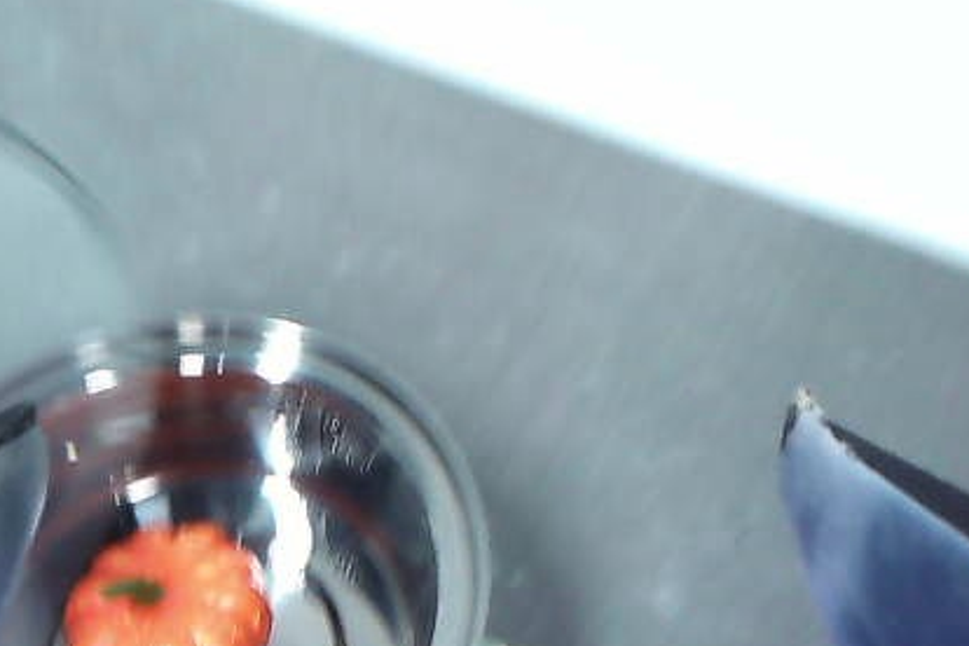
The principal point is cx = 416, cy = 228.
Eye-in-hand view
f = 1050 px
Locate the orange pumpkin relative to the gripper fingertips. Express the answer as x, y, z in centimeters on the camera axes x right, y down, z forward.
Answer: [-9.5, 12.3, 27.1]
